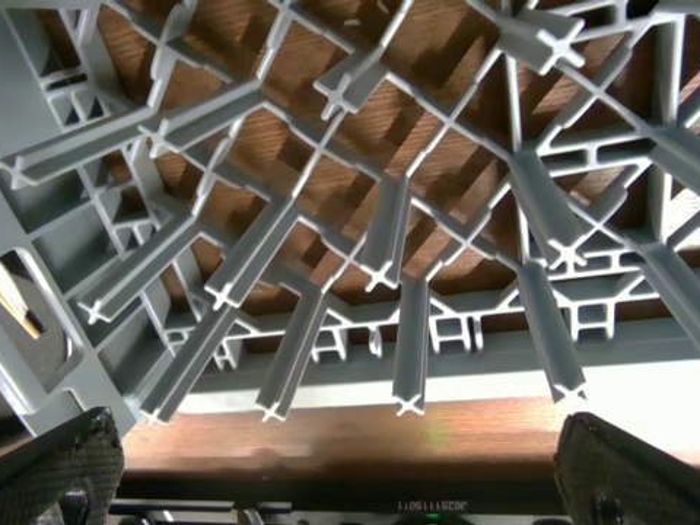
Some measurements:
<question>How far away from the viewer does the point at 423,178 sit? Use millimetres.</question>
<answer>222 mm</answer>
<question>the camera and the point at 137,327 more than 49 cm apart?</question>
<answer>no</answer>
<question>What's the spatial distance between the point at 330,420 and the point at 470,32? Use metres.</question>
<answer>0.239 m</answer>
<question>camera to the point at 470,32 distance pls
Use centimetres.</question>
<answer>18.9 cm</answer>
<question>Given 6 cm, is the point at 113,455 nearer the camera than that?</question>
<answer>no</answer>
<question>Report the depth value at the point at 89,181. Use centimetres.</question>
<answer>22.8 cm</answer>
